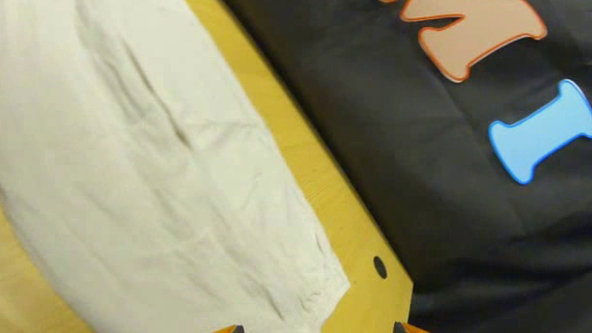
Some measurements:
Please report the distance between the lens and the spot at pixel (567,285). Report lengths in centimeters. Just the number.
Answer: 61.9
Check if the spot at pixel (391,174) is closer to camera than the spot at pixel (241,73).
Answer: Nope
How far are the spot at pixel (231,273) and the spot at pixel (241,73) from each other, in centimeters? Just the number.
Answer: 46.3
How far is the spot at pixel (492,6) beyond the spot at pixel (231,273) as seen from the camera, in centimeters? Just the number.
Answer: 19.7
